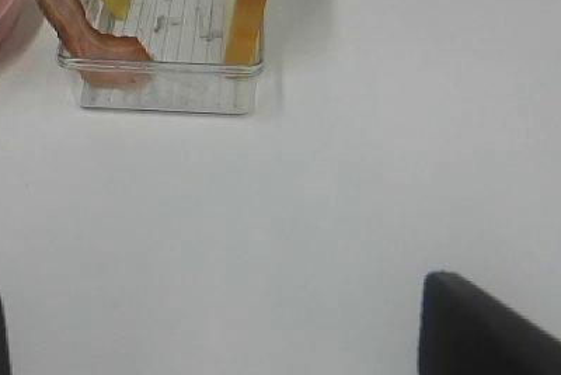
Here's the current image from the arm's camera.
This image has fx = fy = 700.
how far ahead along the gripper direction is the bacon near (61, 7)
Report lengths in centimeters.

34.4 centimeters

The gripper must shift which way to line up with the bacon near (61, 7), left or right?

Left

